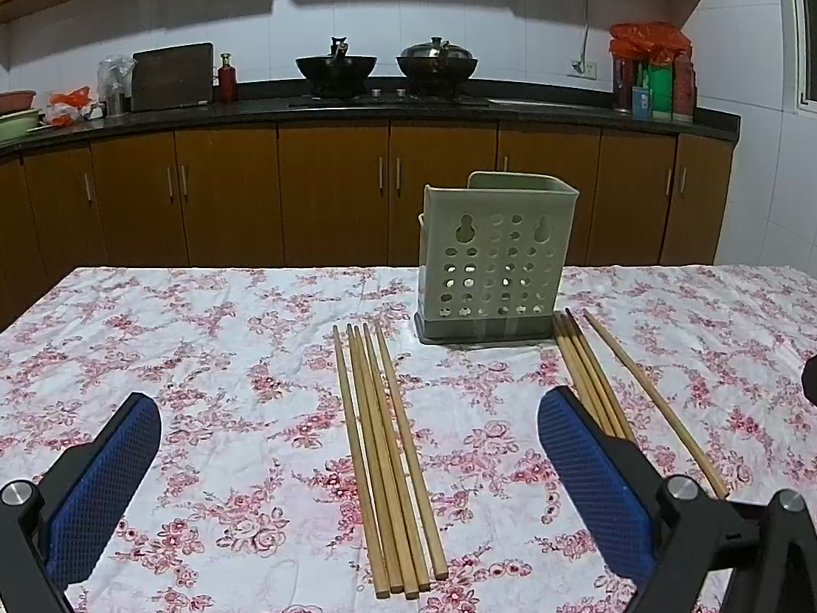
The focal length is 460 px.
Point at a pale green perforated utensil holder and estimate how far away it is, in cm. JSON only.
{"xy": [492, 238], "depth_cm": 36.3}
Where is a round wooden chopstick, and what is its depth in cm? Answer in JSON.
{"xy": [345, 388], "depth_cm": 34.2}
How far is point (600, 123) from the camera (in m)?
1.434
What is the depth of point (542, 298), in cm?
39.0
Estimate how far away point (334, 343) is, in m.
0.405
